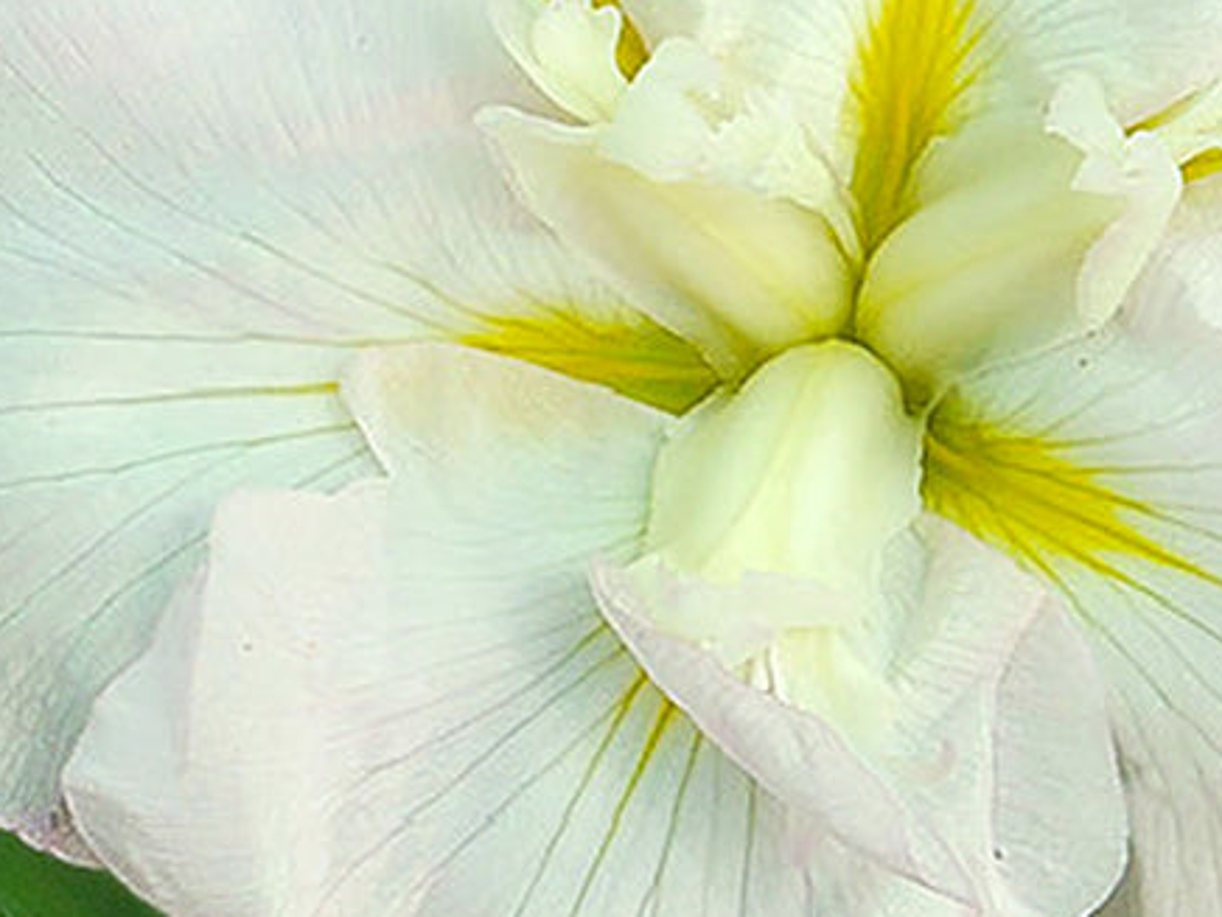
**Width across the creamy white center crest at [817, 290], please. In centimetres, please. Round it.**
4 cm

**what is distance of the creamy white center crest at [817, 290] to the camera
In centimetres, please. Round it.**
33 cm

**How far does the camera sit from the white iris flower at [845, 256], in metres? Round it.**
0.33 m

